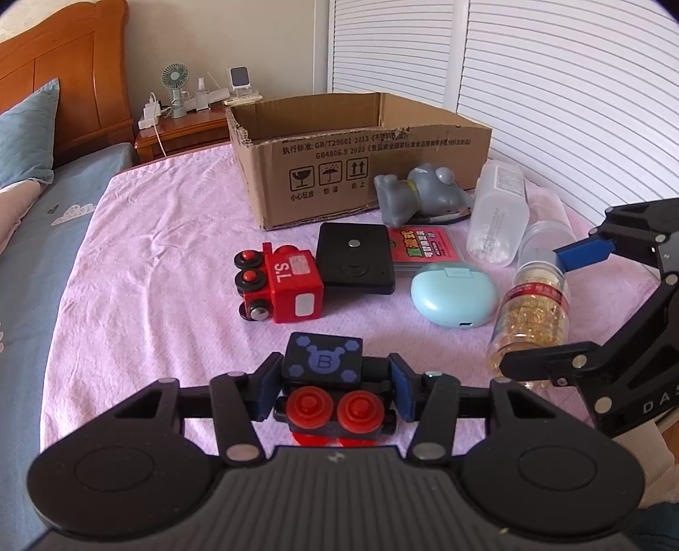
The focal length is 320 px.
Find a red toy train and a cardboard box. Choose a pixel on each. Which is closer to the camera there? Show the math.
Red toy train: at (279, 284), depth ≈ 17.3 cm
Cardboard box: at (310, 155), depth ≈ 22.6 cm
Comparison: 17.3 < 22.6
Closer to the camera: red toy train
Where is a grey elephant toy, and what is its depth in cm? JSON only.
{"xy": [430, 192], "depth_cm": 23.3}
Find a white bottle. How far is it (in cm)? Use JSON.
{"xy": [500, 213], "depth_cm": 20.3}
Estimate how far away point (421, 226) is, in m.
0.25
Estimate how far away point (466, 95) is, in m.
0.60
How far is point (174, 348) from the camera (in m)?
0.17
